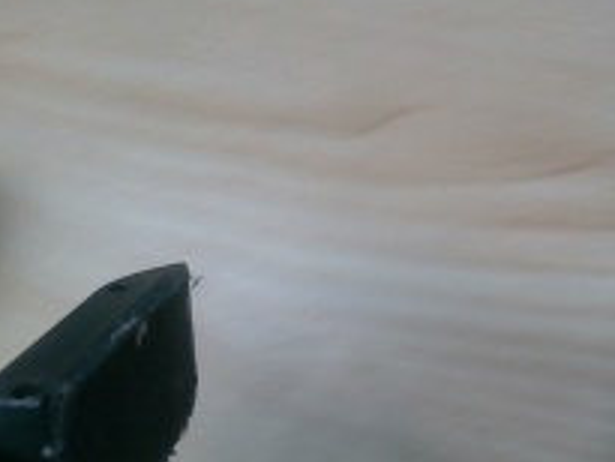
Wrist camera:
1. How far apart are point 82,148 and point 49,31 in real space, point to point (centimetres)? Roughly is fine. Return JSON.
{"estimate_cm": 6}
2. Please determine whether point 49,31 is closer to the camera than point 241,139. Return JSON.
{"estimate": false}
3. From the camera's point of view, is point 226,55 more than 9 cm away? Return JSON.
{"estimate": true}
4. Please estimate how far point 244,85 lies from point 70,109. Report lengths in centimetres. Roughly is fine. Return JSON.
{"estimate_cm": 5}
